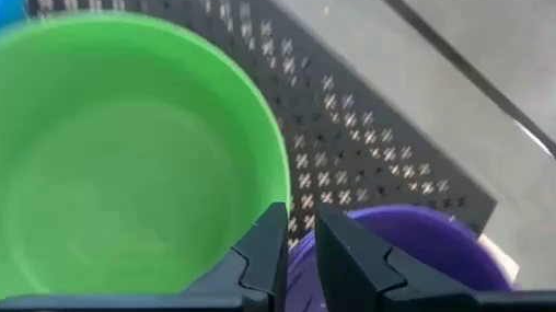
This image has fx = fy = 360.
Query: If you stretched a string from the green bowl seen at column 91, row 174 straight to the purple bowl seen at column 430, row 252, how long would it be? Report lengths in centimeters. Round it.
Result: About 16 cm
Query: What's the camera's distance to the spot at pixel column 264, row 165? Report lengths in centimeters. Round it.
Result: About 14 cm
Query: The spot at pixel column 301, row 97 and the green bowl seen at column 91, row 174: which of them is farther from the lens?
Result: The spot at pixel column 301, row 97
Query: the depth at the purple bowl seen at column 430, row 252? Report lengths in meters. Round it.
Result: About 0.17 m
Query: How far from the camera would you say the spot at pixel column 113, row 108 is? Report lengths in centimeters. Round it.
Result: About 15 cm
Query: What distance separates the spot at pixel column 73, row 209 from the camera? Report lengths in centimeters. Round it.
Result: About 15 cm
